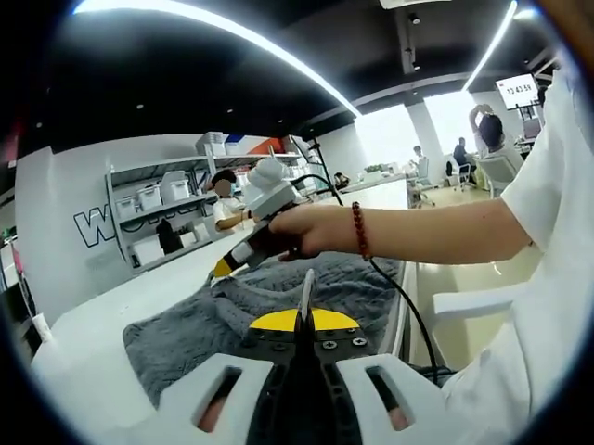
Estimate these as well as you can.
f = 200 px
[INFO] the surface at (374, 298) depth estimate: 193 millimetres
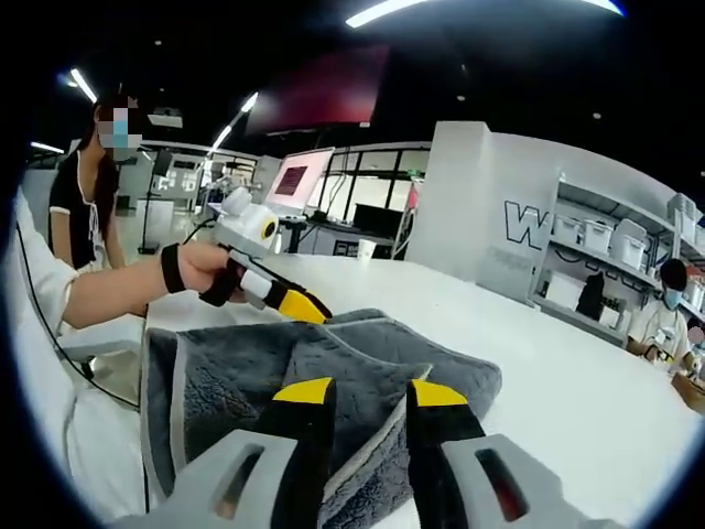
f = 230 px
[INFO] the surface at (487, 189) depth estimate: 2346 millimetres
